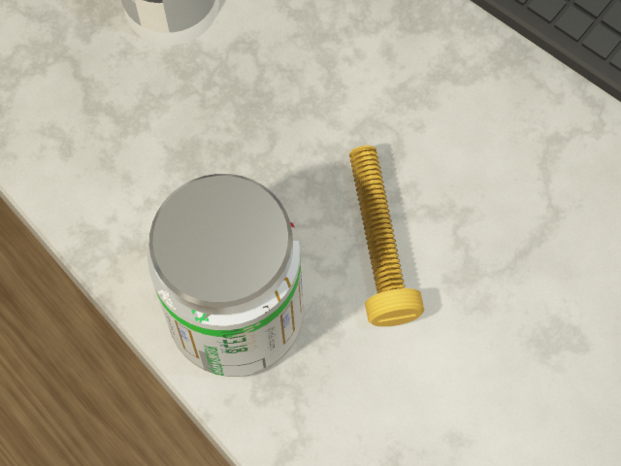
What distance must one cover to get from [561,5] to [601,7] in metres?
0.023

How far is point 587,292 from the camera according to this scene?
793 millimetres

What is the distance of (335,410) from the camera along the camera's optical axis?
0.772m

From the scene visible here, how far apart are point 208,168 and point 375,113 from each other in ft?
0.330

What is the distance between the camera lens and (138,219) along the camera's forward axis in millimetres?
813

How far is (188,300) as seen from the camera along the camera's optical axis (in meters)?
0.675

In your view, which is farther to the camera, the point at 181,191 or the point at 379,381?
the point at 379,381

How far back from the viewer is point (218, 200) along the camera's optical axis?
69.1 centimetres

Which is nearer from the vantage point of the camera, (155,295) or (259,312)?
(259,312)

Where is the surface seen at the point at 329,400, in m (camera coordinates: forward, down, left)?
(0.774, 0.088, -0.010)

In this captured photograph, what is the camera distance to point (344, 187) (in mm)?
817

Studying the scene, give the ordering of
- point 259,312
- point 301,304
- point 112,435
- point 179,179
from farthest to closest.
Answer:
point 112,435 → point 179,179 → point 301,304 → point 259,312

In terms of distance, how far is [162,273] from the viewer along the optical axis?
0.678 m

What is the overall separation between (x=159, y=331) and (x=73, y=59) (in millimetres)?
174

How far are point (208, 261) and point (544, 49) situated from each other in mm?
272

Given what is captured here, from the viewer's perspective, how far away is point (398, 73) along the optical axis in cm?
84.3

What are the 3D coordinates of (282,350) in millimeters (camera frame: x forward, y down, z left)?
(766, 62, 14)

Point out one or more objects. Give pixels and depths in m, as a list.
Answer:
- bolt (381, 246): 0.780 m
